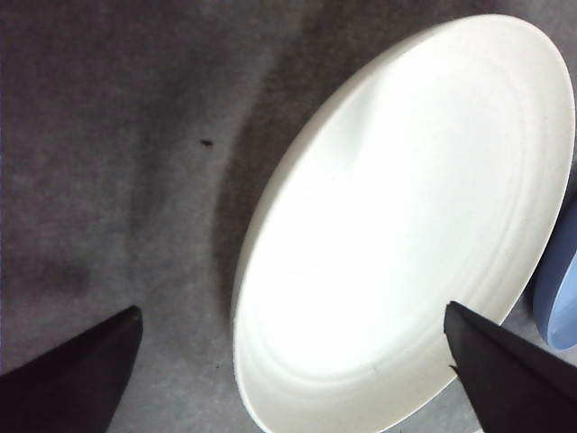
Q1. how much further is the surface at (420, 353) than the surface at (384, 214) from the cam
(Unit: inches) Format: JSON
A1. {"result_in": 2.5}

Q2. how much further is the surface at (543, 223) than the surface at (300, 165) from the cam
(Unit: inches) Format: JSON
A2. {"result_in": 4.7}

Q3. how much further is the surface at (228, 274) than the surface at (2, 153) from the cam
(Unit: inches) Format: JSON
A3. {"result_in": 2.1}

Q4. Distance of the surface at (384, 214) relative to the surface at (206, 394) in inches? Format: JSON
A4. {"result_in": 4.4}

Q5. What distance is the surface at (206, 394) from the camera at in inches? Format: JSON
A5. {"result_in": 6.9}

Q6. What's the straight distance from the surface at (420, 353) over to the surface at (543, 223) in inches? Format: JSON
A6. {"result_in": 4.2}

